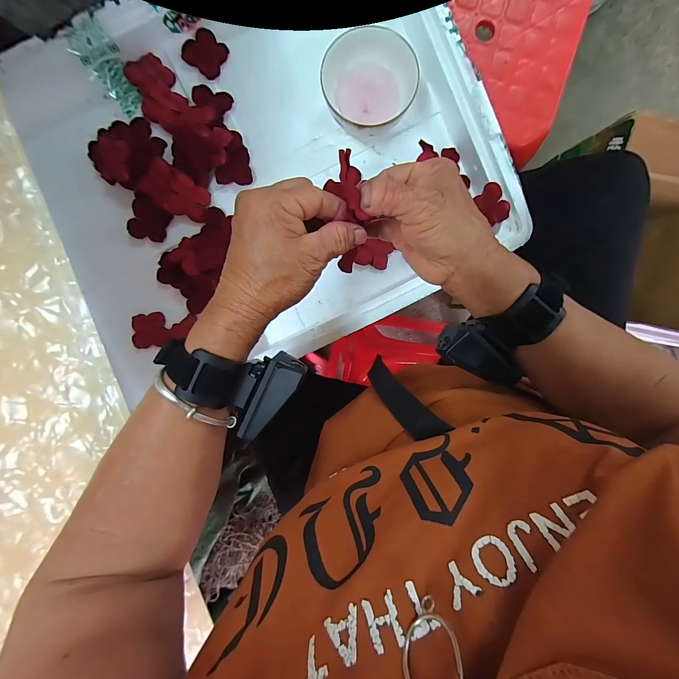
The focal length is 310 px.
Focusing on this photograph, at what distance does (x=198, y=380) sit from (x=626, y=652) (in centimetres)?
22.3

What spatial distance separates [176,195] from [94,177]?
0.138 m

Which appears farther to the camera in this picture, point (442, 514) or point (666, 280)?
point (666, 280)

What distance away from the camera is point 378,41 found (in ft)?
1.225

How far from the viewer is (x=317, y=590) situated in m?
0.151

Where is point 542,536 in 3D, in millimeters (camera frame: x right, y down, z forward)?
(87, 85, 134)

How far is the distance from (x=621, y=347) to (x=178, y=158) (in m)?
0.509

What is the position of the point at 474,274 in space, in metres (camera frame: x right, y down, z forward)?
(0.097, -0.047, 0.224)

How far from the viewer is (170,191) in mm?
394

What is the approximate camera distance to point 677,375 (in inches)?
8.34

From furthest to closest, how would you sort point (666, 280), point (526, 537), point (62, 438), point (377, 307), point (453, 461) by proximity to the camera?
point (666, 280), point (377, 307), point (62, 438), point (453, 461), point (526, 537)

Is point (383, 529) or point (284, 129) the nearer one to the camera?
point (383, 529)

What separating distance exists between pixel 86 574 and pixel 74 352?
0.153 m

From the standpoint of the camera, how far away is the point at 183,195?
0.401 m

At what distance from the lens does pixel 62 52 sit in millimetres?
361

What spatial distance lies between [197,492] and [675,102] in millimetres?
1378

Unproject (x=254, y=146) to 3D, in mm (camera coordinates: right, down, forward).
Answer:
(-113, -256, 414)

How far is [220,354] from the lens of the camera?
20.8 centimetres

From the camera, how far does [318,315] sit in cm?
44.4

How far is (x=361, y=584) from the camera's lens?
5.51 inches

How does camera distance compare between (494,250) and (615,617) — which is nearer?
(615,617)

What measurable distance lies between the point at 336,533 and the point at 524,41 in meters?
0.646

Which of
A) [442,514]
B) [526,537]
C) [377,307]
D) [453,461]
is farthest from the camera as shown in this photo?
[377,307]
